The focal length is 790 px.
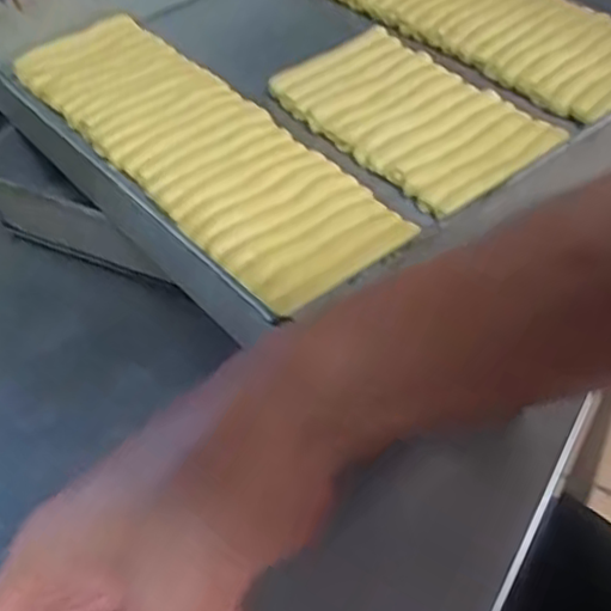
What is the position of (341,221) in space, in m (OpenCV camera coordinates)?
(0.021, -0.048, 0.453)

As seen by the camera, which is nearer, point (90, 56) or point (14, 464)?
point (14, 464)

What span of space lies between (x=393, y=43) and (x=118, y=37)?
21.0cm

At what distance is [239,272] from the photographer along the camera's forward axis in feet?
1.39

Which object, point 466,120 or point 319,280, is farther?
point 466,120

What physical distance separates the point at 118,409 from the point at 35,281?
0.15m

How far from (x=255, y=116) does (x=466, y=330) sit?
32.1cm

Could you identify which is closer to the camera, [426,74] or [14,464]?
[14,464]

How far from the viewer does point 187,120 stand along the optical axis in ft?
1.74

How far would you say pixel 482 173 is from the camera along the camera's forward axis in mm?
459

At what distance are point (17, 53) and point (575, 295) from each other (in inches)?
19.85

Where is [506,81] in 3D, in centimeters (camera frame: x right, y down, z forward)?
(13.9, -15.4, 54.6)

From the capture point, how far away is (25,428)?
0.47m

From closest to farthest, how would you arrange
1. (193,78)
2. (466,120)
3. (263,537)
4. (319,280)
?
(263,537) < (319,280) < (466,120) < (193,78)

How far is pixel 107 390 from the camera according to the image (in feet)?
1.58

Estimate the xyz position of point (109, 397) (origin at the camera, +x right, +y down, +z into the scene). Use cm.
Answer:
(-11.7, 5.5, 47.7)

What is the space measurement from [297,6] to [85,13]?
17.0 cm

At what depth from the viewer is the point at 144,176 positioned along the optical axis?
0.50 meters

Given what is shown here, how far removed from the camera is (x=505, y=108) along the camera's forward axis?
50.6 cm

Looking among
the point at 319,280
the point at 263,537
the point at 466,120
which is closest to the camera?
the point at 263,537

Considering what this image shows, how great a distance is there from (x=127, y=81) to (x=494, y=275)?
0.40m

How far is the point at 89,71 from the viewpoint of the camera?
1.924ft

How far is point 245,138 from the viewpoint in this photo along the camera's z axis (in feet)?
1.67
